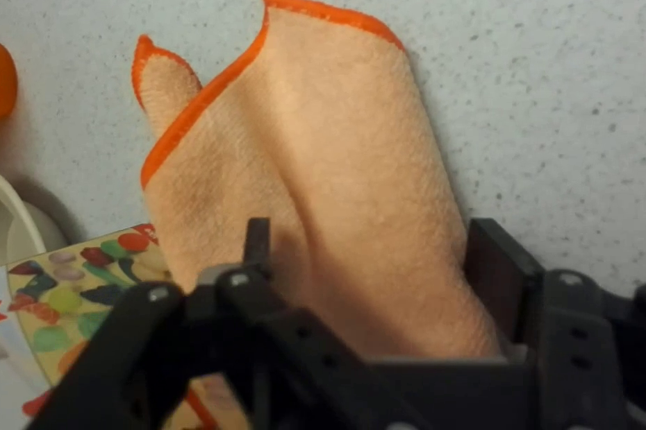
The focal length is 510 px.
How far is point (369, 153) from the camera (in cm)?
17.2
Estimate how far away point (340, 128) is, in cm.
17.8
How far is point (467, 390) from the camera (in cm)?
8.9
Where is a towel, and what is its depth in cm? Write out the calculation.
Location: (296, 144)
Opposite edges: (161, 242), (438, 150)
Span in the image = √((438 − 161)² + (242 − 150)²) = 292 px
Real span ≈ 10.1 cm
Distance from the camera = focal length × real span / span in the image = 510 × 10.1 / 292 = 17.6 cm
